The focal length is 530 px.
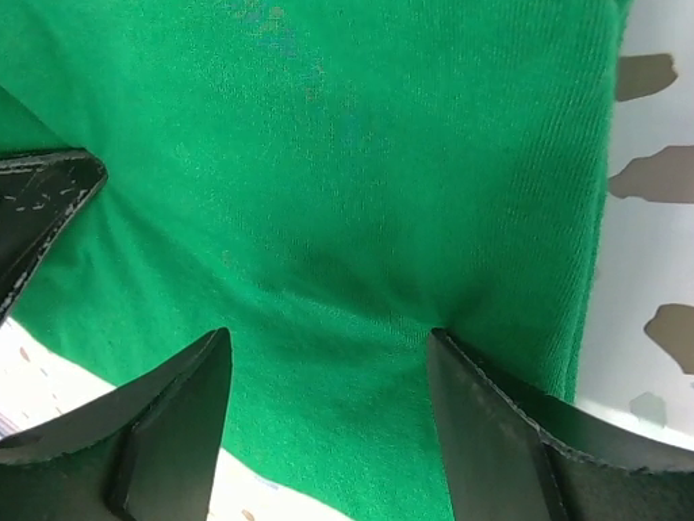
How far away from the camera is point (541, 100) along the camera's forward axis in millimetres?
98

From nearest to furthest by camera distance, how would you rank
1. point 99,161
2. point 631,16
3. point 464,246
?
1. point 631,16
2. point 464,246
3. point 99,161

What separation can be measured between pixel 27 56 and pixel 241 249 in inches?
3.38

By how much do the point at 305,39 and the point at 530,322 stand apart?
8.0 cm

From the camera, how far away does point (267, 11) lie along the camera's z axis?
0.12 metres

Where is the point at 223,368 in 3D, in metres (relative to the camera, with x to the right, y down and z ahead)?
(-0.032, 0.028, 0.137)

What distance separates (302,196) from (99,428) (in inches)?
3.04

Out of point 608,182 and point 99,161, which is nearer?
point 608,182

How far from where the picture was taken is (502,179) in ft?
0.36

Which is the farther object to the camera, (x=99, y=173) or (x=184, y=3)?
(x=99, y=173)

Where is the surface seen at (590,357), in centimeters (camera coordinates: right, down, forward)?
(6.0, 2.4, 13.1)

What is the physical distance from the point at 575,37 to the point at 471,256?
48mm

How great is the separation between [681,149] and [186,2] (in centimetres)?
11.0

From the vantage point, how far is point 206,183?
153 mm

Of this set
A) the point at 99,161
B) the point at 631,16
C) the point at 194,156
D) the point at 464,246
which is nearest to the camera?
the point at 631,16

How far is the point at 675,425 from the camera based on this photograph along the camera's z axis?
0.416ft

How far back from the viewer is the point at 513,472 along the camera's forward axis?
8.1 cm

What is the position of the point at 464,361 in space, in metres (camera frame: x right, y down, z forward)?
(0.025, 0.022, 0.115)

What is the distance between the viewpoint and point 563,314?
115 mm

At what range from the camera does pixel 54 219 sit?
0.18m

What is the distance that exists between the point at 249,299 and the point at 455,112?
9.1 centimetres

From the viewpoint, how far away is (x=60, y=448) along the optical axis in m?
0.07

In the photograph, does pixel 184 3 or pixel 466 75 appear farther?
pixel 184 3
